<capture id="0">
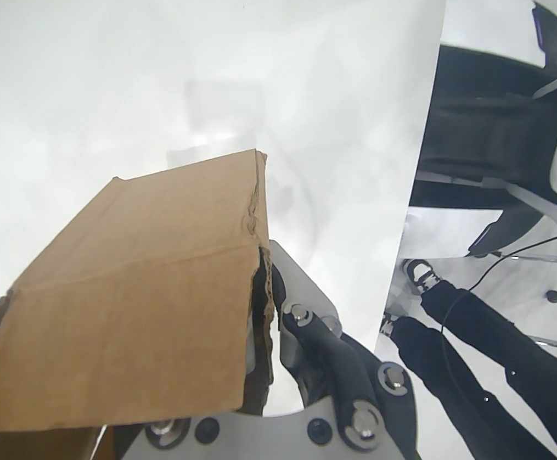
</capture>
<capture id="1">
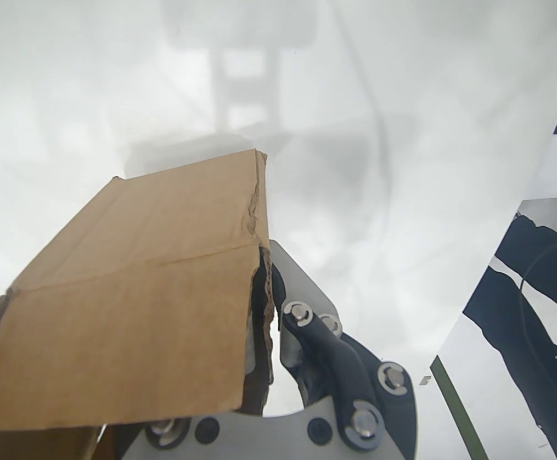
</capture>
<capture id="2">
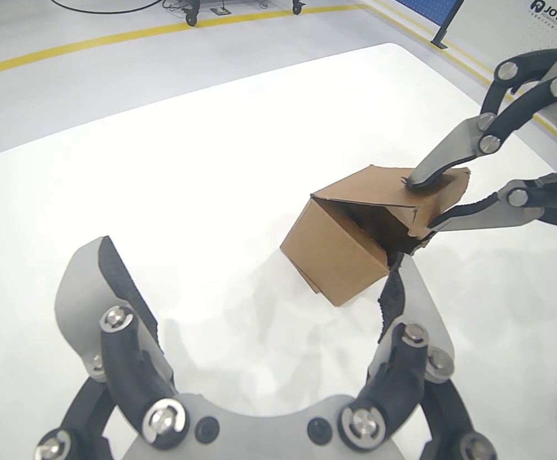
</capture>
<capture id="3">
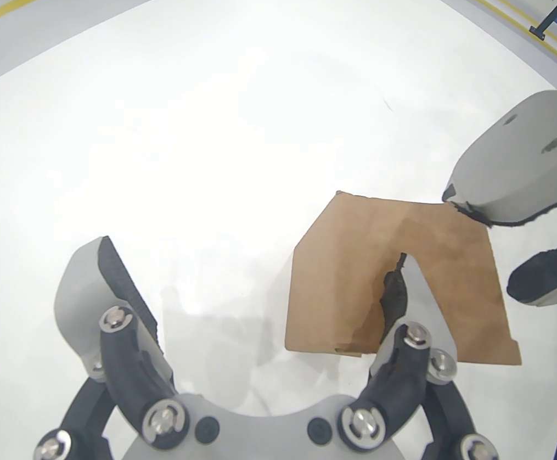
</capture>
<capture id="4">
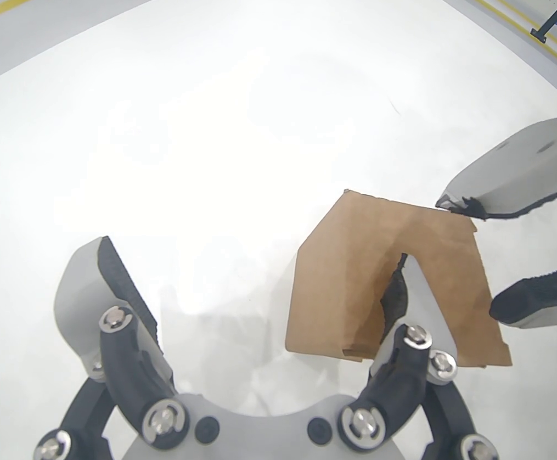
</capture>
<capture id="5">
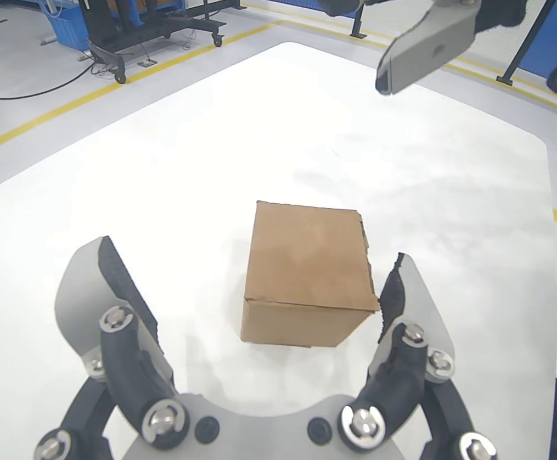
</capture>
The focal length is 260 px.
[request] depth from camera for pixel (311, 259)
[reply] Estimated at 169 mm.
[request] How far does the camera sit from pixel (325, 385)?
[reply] It's roughly 196 mm from the lens.
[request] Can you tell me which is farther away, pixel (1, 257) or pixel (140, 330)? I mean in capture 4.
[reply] Pixel (1, 257), it's more distant.
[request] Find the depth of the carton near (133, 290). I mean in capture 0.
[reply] About 69 mm.
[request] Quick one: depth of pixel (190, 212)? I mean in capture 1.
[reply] That's 96 mm.
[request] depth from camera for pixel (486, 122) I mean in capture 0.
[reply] The depth is 590 mm.
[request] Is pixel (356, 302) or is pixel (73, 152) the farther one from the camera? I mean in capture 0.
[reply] pixel (356, 302)
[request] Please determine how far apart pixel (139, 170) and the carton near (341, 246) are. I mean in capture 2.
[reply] The distance is about 218 mm.
